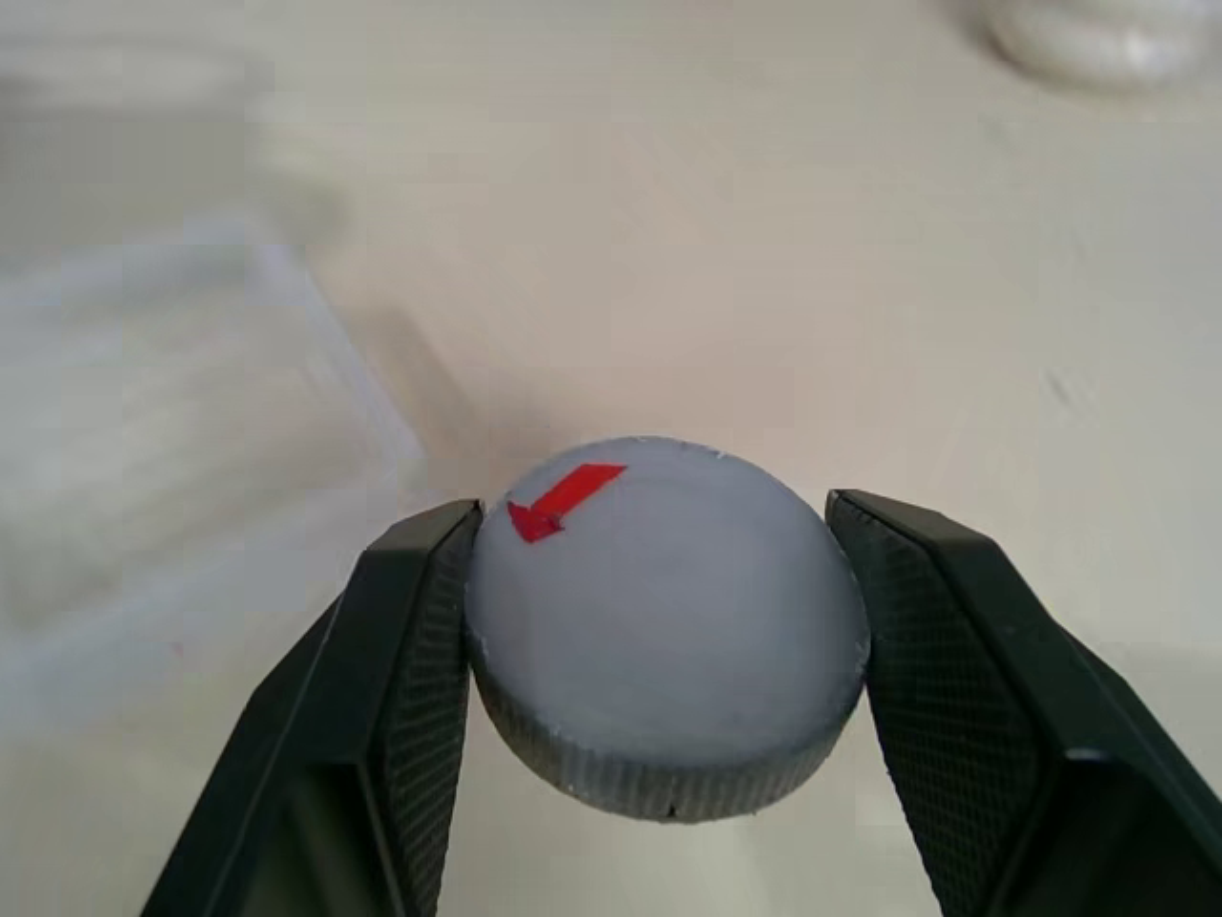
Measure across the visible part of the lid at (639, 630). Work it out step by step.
Real size ≈ 4.6 cm
Endpoints: (466, 630), (869, 630)
Size in the image = 869 − 466 = 403 px
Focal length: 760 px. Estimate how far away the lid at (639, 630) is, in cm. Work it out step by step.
Distance from the camera = focal length × real size / size in the image = 760 × 4.6 / 403 = 8.7 cm
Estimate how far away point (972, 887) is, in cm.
6.7
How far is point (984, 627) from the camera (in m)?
0.066
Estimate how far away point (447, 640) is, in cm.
7.9
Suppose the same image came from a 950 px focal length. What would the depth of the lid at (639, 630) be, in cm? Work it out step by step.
Distance from the camera = focal length × real size / size in the image = 950 × 4.6 / 403 = 10.8 cm
